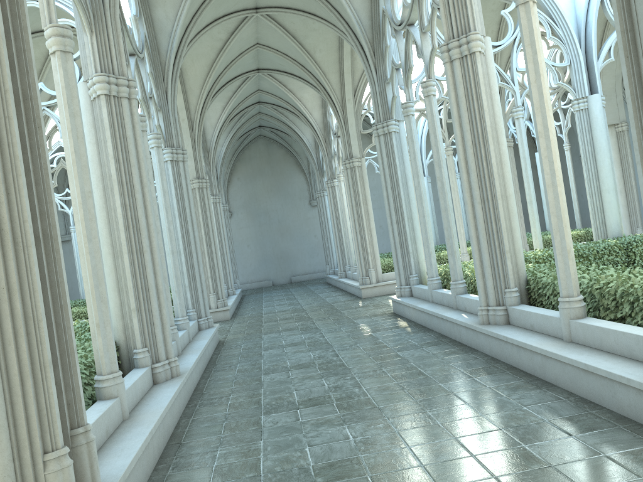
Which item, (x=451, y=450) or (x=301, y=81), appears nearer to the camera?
(x=451, y=450)

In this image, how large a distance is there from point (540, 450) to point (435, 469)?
0.77 meters

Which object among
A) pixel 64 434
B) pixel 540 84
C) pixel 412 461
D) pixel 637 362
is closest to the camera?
pixel 64 434

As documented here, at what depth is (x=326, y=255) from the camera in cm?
2444

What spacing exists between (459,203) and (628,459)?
1356 centimetres

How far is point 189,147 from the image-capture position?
1576cm

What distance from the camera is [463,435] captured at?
4.49 m

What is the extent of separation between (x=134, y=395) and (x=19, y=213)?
315 cm

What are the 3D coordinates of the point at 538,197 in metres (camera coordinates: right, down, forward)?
(11.82, -2.38, 30.35)

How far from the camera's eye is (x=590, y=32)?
484 inches

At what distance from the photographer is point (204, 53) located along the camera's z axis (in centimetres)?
1485

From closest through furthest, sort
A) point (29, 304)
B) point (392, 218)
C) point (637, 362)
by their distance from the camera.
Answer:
point (29, 304), point (637, 362), point (392, 218)

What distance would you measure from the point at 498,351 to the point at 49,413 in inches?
205

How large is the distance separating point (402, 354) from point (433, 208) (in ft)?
60.1

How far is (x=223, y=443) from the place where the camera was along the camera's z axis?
5.19 meters

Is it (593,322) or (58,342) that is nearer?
(58,342)

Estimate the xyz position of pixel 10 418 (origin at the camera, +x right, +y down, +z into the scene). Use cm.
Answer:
(-161, 92, 288)

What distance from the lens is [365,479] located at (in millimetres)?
3946

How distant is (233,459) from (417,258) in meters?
7.74

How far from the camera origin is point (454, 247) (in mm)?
8906

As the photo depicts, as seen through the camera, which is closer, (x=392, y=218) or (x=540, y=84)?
(x=540, y=84)

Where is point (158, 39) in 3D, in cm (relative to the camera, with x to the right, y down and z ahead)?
(-322, -399, 1101)

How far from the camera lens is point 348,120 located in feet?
53.3
